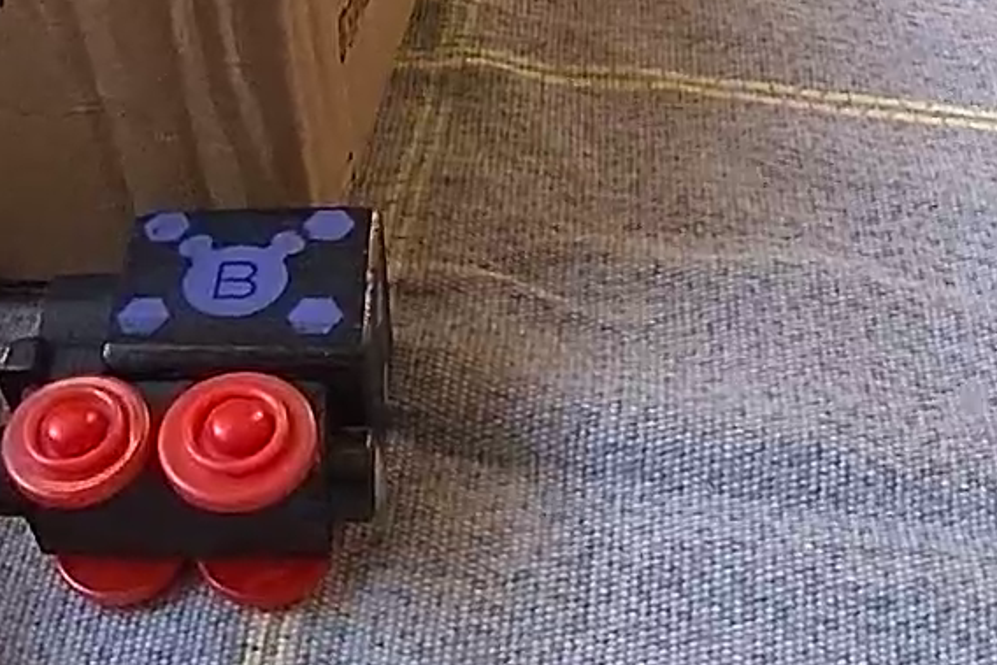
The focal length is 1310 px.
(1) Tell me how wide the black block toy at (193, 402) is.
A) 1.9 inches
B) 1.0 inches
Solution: A
